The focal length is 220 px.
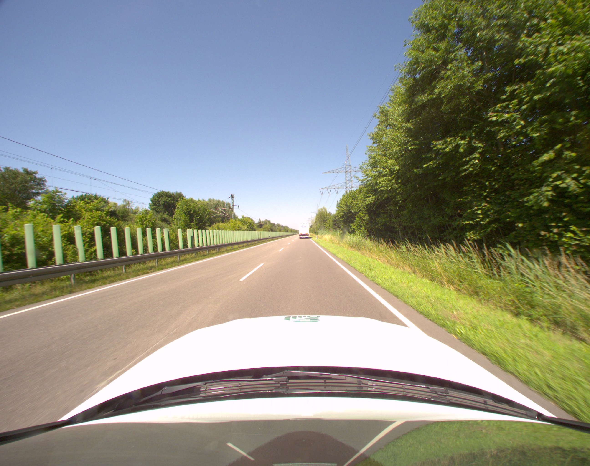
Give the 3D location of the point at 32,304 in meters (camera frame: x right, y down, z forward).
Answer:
(-6.44, 1.73, 5.32)

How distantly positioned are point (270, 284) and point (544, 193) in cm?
695

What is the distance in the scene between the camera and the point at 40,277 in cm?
590

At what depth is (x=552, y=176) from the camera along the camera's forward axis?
16.7ft

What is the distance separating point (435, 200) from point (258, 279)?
9084mm

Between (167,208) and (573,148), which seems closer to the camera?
(573,148)

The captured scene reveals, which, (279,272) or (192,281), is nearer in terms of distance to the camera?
(192,281)

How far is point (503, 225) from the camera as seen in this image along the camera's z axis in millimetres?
7161

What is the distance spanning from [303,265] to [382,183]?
5752mm

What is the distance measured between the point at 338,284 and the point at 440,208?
30.3 ft

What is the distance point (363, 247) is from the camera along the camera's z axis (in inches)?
658

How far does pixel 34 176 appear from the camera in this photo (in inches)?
1332

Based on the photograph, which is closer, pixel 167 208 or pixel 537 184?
pixel 537 184

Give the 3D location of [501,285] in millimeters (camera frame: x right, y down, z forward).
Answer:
(4315, 1126, 4711)

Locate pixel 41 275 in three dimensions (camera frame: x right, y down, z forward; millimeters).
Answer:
(-6939, 1157, 5952)

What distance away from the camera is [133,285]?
6930 millimetres

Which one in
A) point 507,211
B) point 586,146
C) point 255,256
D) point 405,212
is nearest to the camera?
point 586,146

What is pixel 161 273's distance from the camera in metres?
9.21

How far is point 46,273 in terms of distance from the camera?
6.10 meters

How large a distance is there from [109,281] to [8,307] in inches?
103

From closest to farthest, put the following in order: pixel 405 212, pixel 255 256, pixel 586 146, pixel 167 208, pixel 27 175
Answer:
1. pixel 586 146
2. pixel 405 212
3. pixel 255 256
4. pixel 27 175
5. pixel 167 208

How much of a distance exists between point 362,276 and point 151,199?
76873 mm

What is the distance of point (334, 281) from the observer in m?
6.96
